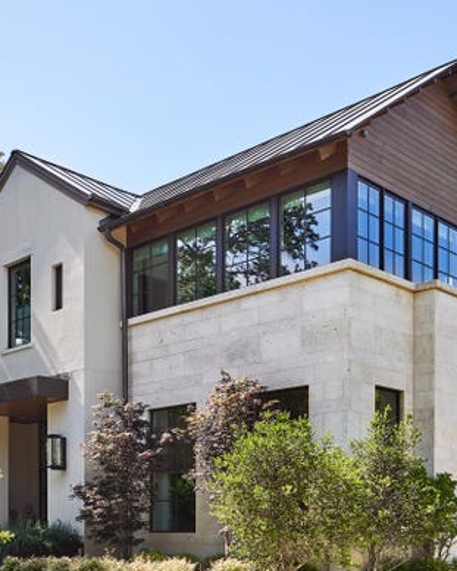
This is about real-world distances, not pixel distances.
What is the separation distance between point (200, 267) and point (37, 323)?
484 centimetres

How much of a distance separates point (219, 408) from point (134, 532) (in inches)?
159

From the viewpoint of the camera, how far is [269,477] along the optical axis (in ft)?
38.3

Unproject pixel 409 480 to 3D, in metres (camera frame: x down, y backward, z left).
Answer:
(2.97, -12.69, -2.75)

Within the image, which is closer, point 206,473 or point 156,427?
point 206,473

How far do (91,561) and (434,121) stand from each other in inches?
453

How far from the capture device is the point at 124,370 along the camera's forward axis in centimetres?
1956

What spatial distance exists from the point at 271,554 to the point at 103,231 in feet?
33.6

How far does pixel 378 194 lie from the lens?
652 inches

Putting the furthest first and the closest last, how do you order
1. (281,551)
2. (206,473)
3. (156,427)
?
(156,427), (206,473), (281,551)

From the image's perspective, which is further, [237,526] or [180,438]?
[180,438]

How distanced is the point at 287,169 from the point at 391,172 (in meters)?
2.13

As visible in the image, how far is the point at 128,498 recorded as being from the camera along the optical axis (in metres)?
17.0

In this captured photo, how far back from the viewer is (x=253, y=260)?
1730 centimetres

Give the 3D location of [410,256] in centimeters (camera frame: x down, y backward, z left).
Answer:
(-60, -1728, -373)

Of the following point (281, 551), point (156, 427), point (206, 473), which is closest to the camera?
point (281, 551)

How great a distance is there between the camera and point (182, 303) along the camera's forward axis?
735 inches

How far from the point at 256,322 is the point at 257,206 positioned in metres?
2.46

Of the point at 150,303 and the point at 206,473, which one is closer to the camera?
the point at 206,473

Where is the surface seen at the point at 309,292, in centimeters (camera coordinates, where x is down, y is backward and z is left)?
(14, -1574, -150)

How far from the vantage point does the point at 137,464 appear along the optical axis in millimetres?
17047

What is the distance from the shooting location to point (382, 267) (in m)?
16.5

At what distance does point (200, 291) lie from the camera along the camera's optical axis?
1838cm
